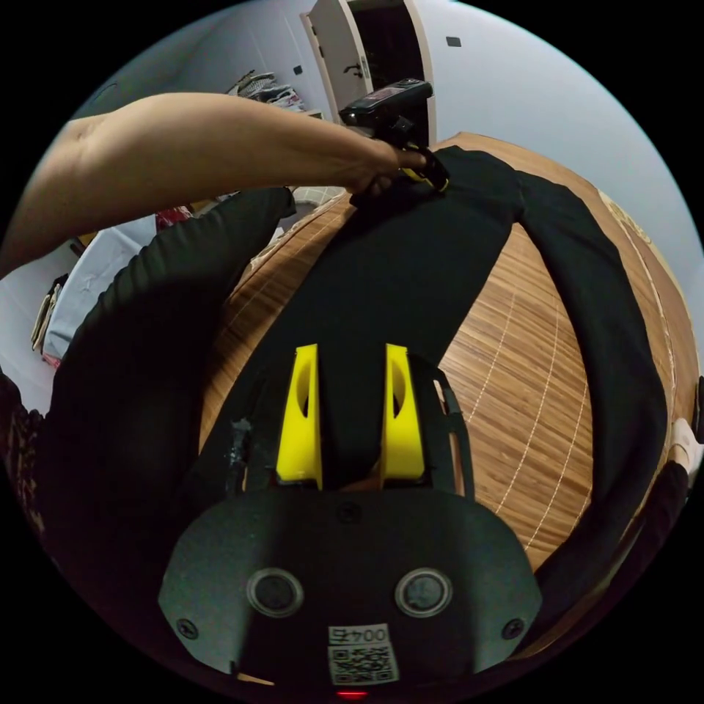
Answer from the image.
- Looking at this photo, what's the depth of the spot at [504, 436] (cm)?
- 17.3 cm.
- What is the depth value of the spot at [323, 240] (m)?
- 0.336 m.
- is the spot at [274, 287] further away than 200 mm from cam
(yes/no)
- Yes.
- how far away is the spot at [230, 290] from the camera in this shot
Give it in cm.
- 32.8 cm.
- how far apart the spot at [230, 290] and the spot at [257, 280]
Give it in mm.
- 59 mm.
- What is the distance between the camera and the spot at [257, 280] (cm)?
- 32.7 cm.
